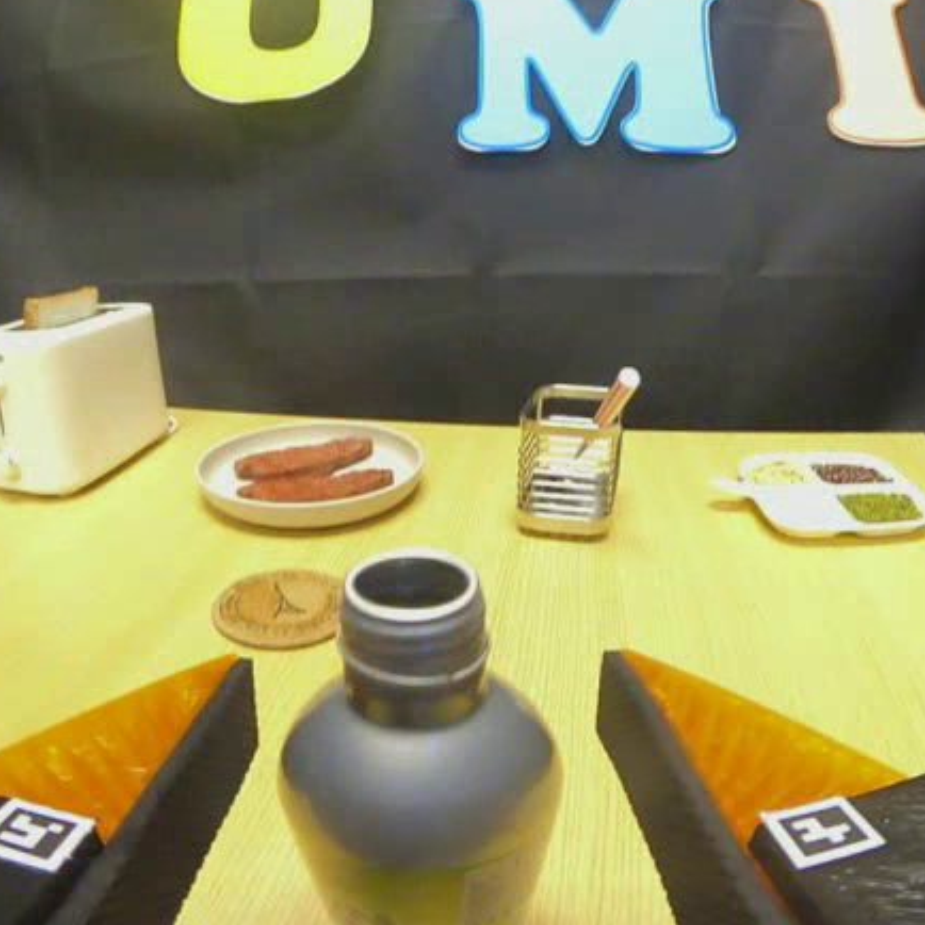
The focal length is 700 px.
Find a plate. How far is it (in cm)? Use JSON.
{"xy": [286, 516], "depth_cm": 49.8}
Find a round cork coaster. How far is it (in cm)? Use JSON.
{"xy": [276, 612], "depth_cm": 39.3}
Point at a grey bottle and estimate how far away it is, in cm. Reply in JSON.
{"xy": [418, 751], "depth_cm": 11.2}
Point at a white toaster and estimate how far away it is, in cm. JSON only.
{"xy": [67, 388], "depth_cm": 57.3}
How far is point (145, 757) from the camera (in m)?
0.097
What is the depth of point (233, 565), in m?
0.452
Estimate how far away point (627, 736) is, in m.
0.121
